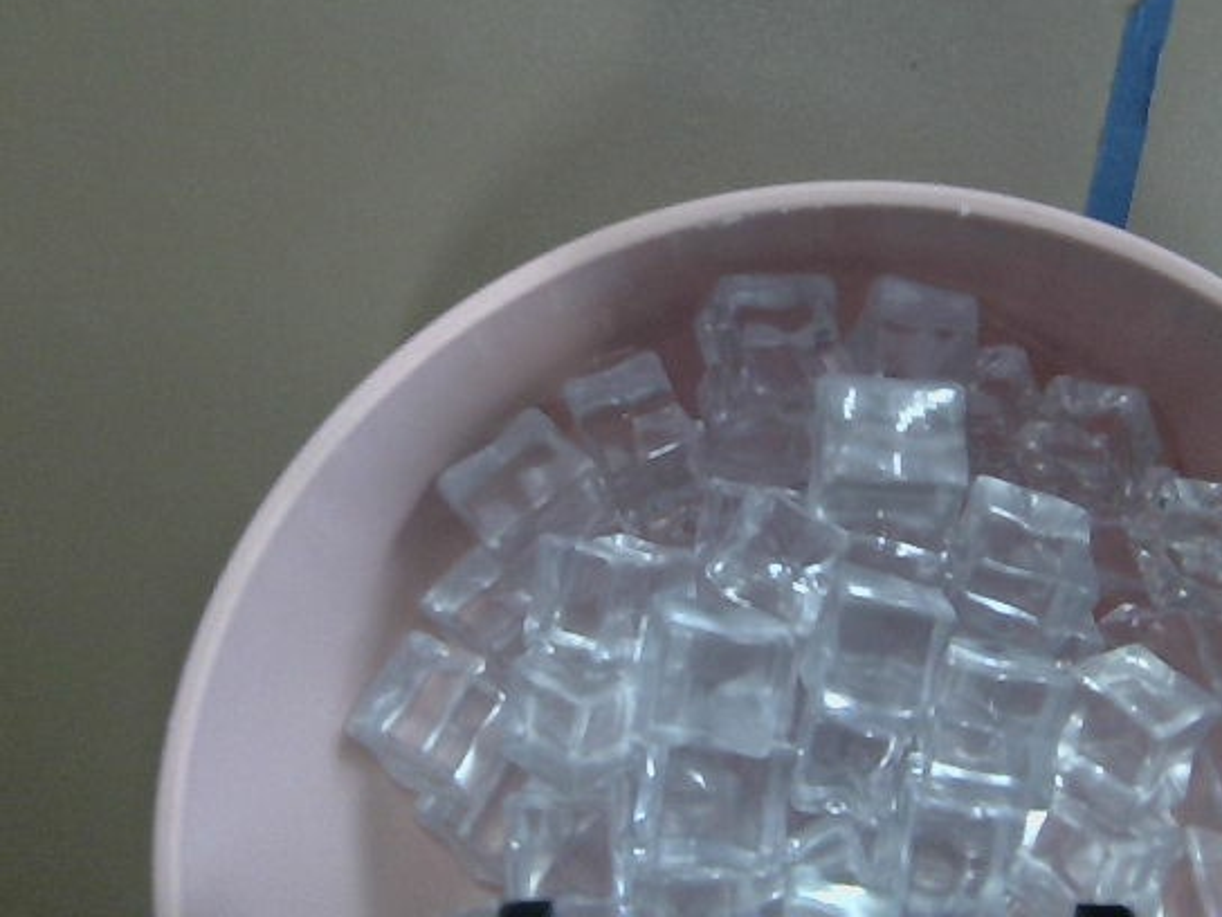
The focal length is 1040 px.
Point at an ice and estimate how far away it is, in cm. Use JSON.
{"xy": [890, 450], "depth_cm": 17.9}
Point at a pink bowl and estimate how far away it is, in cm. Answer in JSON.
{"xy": [277, 821], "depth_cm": 17.3}
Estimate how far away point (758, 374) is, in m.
0.190
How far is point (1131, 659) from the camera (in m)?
0.192
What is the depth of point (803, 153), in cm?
24.1
